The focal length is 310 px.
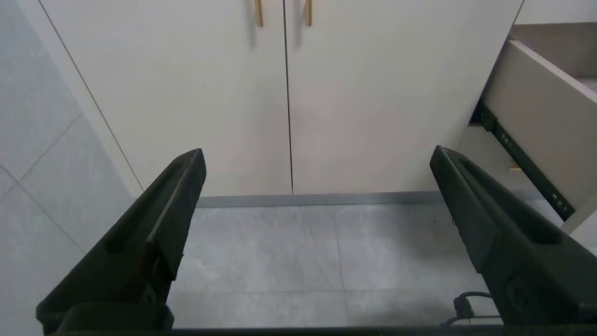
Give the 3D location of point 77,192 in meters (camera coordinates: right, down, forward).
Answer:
(-0.473, 0.048, 0.642)

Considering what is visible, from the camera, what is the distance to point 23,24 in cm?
51.9

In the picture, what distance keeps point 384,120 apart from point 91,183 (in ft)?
2.258

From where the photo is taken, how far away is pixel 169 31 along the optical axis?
21.64 inches

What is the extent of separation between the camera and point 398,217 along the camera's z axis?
965mm

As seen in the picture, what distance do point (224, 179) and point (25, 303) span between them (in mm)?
464

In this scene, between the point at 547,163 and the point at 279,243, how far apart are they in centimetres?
66.7

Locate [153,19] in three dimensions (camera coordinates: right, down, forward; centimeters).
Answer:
(-25.8, -26.8, 53.3)

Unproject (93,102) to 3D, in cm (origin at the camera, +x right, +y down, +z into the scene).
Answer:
(-44.0, -14.6, 64.4)

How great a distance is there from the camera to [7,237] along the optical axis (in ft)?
1.595

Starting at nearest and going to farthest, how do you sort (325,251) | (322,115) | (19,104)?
(19,104), (322,115), (325,251)

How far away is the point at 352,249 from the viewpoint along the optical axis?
0.892 m

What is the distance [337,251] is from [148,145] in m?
0.583

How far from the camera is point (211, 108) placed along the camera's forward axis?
0.670 meters

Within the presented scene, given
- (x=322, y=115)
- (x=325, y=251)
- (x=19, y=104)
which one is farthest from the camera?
(x=325, y=251)

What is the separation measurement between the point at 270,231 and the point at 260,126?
0.371 meters

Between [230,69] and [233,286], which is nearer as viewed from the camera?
[230,69]

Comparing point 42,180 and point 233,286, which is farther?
point 233,286

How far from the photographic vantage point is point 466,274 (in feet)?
2.713

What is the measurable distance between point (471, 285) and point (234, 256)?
0.659 metres

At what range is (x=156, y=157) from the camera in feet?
2.508

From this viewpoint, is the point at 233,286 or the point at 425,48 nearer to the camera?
the point at 425,48

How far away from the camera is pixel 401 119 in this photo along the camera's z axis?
710 millimetres
